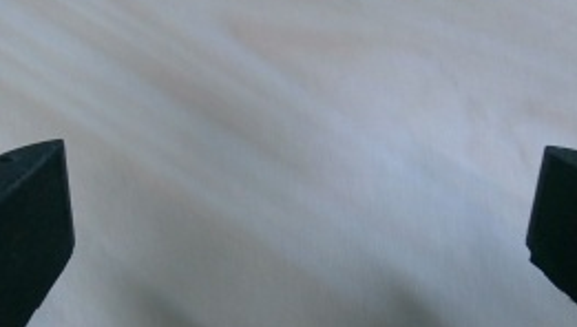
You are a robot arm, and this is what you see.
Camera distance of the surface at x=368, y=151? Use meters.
0.136 m
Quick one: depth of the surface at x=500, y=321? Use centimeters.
12.2 cm
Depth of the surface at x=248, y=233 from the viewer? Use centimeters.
12.4 cm
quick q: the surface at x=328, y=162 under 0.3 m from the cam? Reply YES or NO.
YES
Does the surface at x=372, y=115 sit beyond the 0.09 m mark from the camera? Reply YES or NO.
YES
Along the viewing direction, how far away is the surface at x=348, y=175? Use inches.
5.2 in
